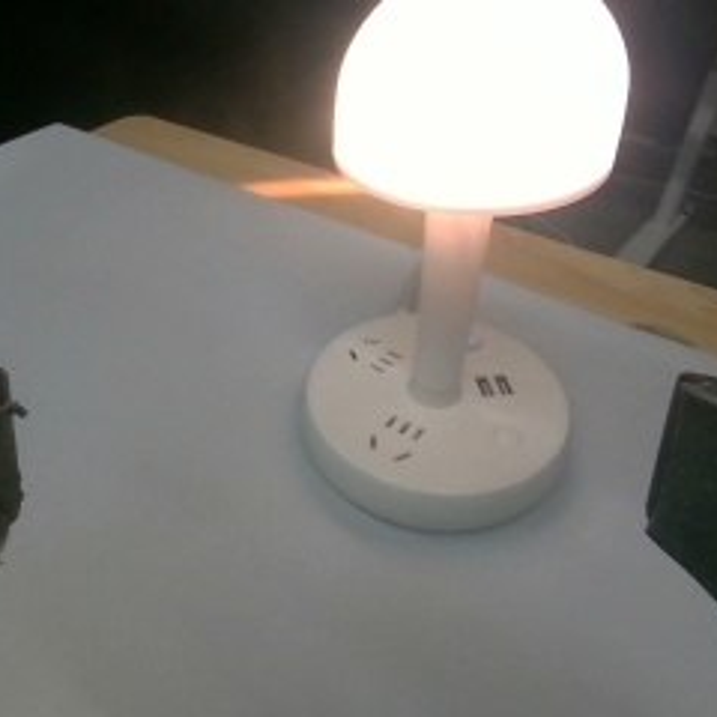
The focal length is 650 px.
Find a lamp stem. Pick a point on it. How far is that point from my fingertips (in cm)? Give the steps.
Where the fingertips would meet: at (316, 396), depth: about 11.2 cm
Lamp stem: at (458, 231), depth: about 22.9 cm
Ahead = object depth - fingertip depth = 22.9 - 11.2 = 11.7 cm
Right of the fingertips: about 5.9 cm
Down from the fingertips: about -5.1 cm
Straight-line distance = sqrt(ahead^2 + right^2 + down^2) = sqrt(11.7^2 + 5.9^2 + (-5.1)^2) = 14.1 cm
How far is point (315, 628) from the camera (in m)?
0.244
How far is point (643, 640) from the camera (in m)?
0.234
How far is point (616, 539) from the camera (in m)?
0.266
